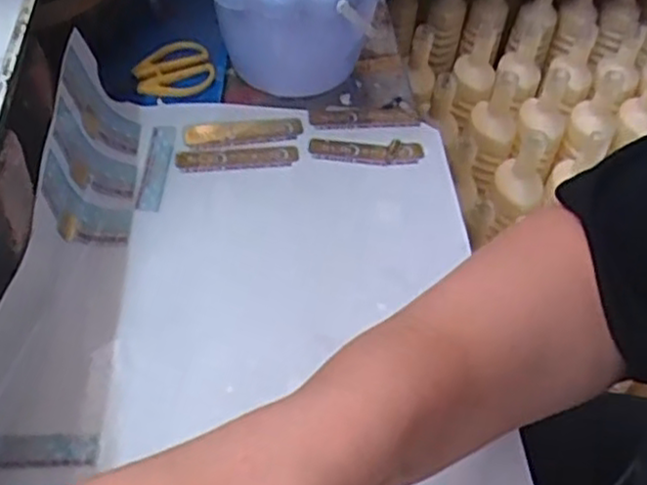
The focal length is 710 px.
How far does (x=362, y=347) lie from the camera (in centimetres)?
27.0

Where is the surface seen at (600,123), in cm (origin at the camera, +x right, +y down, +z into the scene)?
(45.4, -19.6, 121.0)

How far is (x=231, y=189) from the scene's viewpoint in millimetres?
523

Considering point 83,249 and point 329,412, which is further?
point 83,249

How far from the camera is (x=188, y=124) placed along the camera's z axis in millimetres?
550

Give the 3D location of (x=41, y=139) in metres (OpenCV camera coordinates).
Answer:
(-0.173, -0.063, 0.426)

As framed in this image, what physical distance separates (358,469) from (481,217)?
73.2 cm

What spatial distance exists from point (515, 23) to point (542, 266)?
1.203 metres

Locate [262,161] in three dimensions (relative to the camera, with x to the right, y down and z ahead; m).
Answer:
(-0.047, -0.061, 0.540)

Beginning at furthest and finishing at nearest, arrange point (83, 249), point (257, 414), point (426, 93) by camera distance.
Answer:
point (426, 93) → point (83, 249) → point (257, 414)

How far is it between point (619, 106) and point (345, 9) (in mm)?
927

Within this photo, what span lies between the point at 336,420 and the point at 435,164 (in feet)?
1.143

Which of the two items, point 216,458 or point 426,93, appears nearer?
point 216,458

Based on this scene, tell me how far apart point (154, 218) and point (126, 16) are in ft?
0.729

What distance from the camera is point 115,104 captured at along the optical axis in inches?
20.99

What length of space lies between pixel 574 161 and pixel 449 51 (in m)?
0.444

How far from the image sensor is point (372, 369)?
9.75 inches

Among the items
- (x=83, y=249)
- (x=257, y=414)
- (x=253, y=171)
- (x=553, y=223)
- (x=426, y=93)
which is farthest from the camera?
(x=426, y=93)

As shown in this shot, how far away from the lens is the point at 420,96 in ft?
4.104

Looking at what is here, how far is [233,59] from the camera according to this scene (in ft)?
1.914

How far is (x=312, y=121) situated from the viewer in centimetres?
56.2

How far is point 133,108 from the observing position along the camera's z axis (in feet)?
1.802

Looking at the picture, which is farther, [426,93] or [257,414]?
[426,93]
